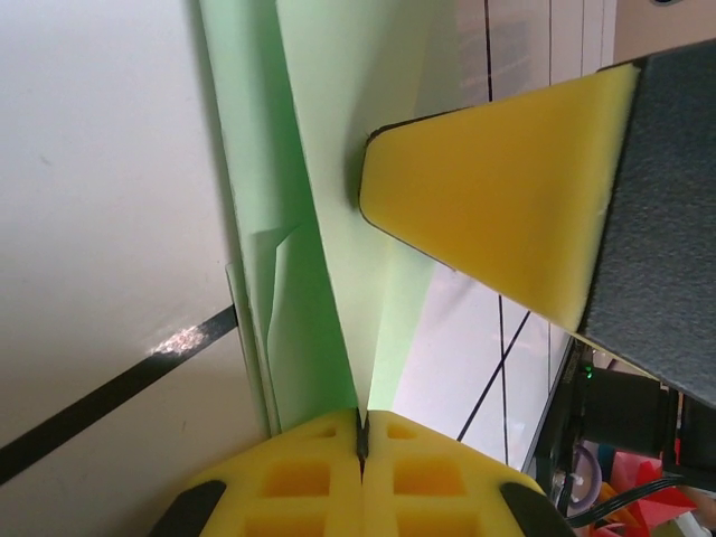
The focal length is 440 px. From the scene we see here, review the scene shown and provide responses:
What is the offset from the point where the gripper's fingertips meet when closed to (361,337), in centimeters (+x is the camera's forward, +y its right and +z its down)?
(0.9, 0.0, -1.9)

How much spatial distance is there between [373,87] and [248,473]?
8.1cm

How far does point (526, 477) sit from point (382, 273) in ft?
0.183

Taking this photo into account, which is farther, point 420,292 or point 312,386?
point 420,292

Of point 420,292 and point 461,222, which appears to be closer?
point 461,222

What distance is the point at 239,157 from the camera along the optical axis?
72 mm

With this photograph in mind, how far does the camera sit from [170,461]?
0.221 ft

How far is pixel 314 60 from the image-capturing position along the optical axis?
81 millimetres

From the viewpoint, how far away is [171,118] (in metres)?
0.062

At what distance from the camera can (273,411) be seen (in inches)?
3.33

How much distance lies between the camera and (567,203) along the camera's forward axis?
0.059 meters

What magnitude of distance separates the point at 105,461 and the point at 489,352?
165 millimetres

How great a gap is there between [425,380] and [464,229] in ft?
0.281

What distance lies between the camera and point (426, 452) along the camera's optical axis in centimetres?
7.2

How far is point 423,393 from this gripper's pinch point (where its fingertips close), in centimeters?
5.2

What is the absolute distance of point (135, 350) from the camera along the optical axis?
0.201 feet

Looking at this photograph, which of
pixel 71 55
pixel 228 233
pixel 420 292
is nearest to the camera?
pixel 71 55

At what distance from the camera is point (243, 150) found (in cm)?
7.2

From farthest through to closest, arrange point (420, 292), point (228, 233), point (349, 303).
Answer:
point (420, 292) → point (349, 303) → point (228, 233)

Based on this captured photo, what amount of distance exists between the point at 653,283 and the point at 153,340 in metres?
0.070

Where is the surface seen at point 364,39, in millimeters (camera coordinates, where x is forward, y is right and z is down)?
(95, 2, -50)

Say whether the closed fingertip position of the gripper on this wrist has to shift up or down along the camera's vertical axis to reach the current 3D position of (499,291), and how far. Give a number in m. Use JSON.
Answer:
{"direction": "up", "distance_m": 0.031}

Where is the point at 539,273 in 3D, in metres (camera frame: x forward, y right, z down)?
(0.061, 0.026, 0.000)

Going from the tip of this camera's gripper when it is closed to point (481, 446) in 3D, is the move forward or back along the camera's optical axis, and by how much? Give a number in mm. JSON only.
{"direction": "forward", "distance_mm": 105}

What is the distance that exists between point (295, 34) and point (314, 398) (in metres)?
0.069

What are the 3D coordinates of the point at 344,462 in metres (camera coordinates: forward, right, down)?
(0.069, -0.002, 0.030)
